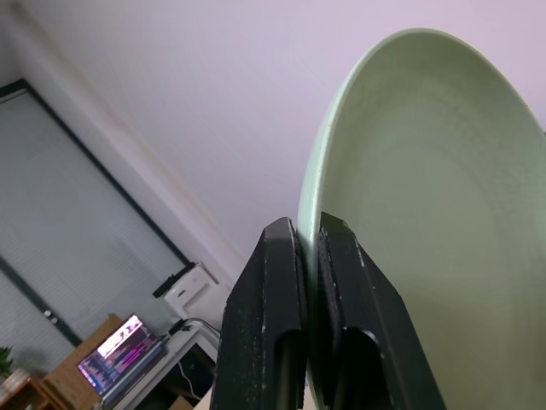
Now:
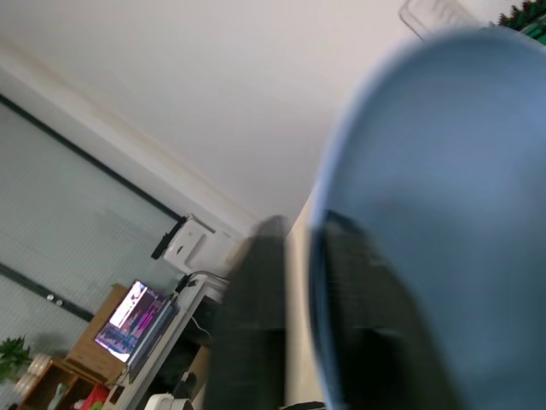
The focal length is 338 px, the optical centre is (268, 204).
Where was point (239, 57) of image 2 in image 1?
[276, 135]
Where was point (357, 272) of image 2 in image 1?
on the gripper
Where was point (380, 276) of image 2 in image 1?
on the gripper
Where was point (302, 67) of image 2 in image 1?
hidden
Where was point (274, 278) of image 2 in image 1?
on the gripper
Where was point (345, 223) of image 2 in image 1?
on the gripper
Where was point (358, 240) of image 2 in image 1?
on the gripper
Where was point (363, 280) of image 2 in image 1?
on the gripper
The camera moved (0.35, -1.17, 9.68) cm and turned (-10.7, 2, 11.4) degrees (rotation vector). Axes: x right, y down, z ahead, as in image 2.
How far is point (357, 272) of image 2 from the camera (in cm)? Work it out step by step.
Same point in image 1: it moves with the camera, so can't triangulate
Depth by eye ≈ 7.0 cm
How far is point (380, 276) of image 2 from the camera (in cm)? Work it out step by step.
Same point in image 1: it moves with the camera, so can't triangulate
Depth by eye ≈ 6.9 cm
